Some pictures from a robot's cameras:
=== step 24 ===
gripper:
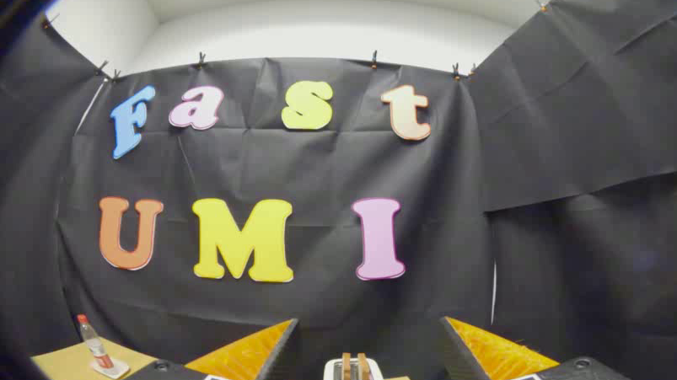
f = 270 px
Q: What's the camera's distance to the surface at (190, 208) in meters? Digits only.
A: 0.845
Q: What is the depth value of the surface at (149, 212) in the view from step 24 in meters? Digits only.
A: 0.811
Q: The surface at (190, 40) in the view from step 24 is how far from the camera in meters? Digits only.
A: 1.119
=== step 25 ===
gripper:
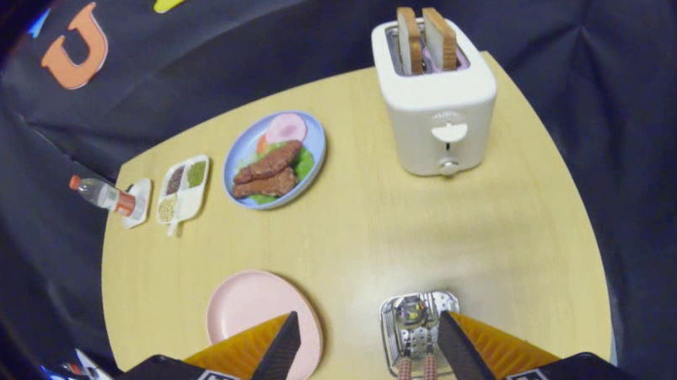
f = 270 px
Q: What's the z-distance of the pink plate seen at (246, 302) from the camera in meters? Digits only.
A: 0.366
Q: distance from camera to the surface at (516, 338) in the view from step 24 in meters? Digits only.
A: 0.581
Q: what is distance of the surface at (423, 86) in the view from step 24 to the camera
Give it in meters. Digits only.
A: 1.038
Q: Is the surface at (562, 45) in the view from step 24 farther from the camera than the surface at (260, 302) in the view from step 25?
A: yes
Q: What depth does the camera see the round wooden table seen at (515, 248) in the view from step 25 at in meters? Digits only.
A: 0.295
